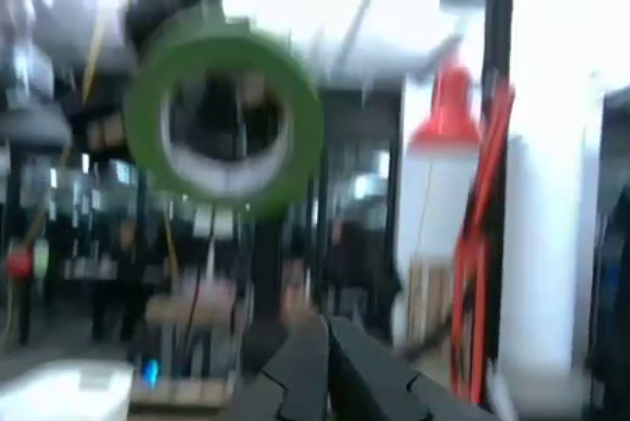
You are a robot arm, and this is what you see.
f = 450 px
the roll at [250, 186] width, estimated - 4.6 inches
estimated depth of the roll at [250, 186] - 11.7 inches
